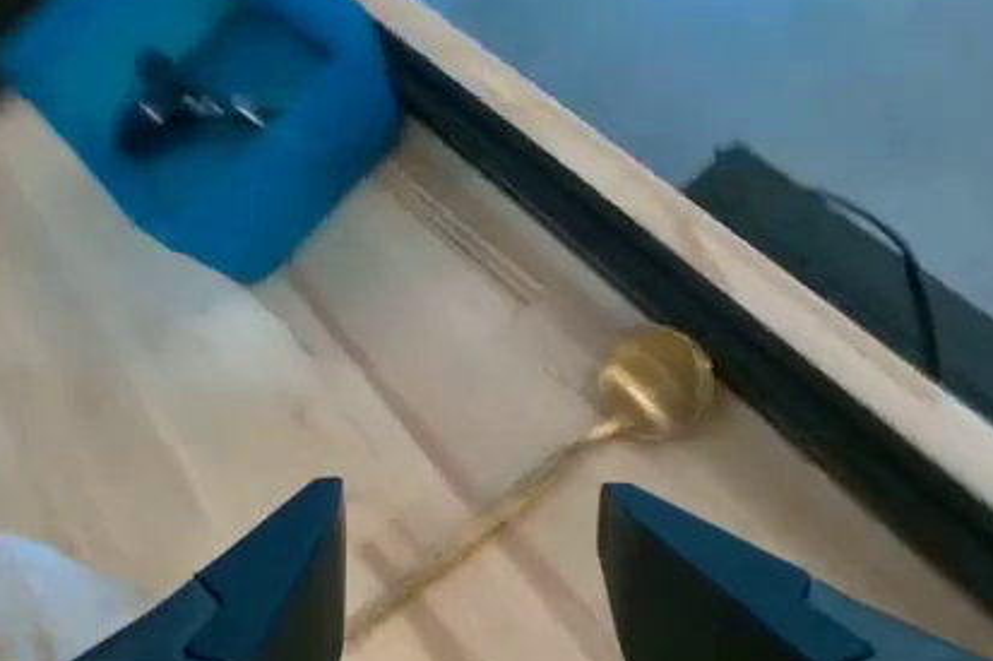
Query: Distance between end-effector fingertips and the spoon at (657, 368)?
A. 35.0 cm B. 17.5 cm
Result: B
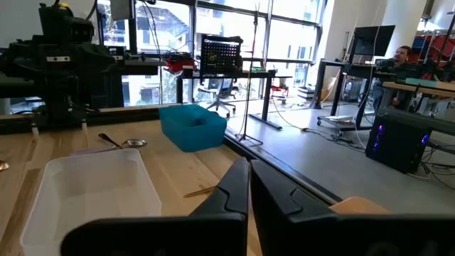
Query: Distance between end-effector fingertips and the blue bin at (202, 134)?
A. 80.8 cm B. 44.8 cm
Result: B
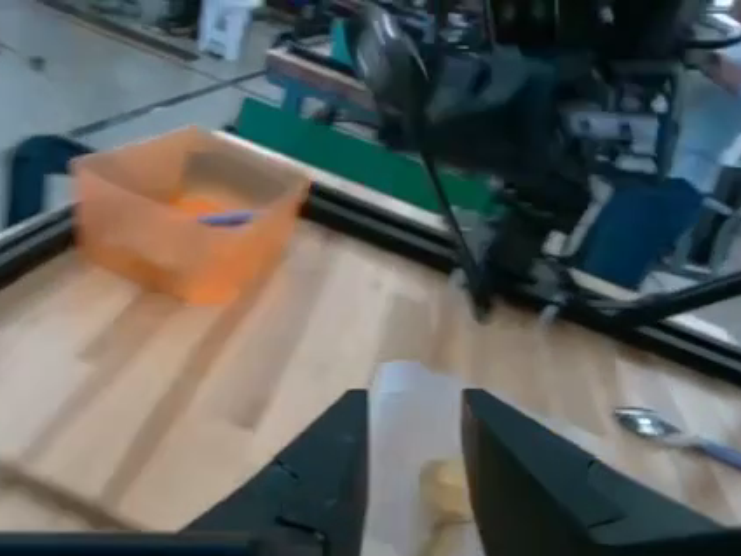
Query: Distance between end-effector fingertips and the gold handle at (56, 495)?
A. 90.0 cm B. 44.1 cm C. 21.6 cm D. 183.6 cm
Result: C
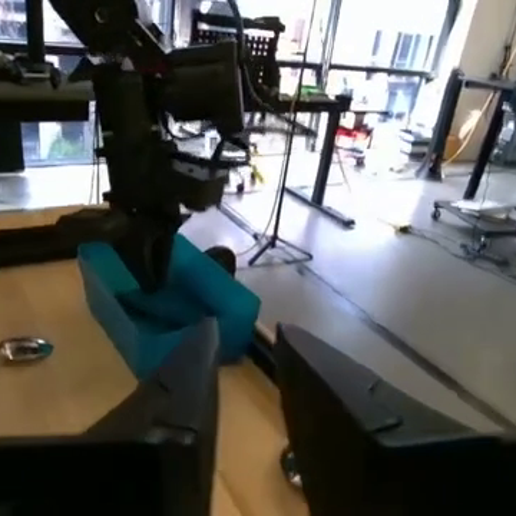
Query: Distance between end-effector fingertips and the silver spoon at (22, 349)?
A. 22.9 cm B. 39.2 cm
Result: B
